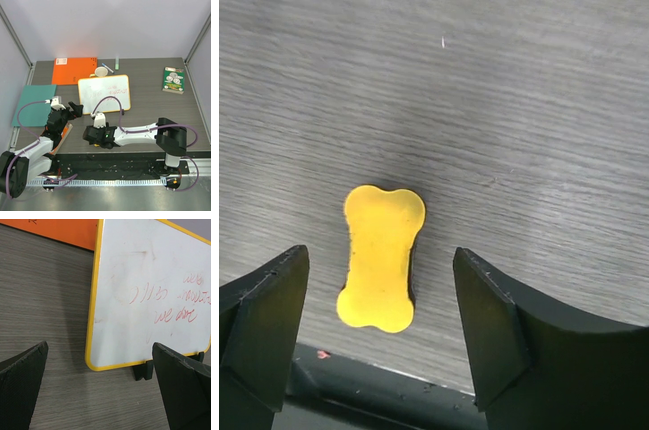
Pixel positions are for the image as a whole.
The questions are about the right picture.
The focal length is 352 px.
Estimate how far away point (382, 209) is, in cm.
16.7
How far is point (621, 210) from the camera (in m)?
0.168
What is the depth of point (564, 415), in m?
0.063
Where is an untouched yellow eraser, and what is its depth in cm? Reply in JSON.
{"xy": [383, 225], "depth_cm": 16.8}
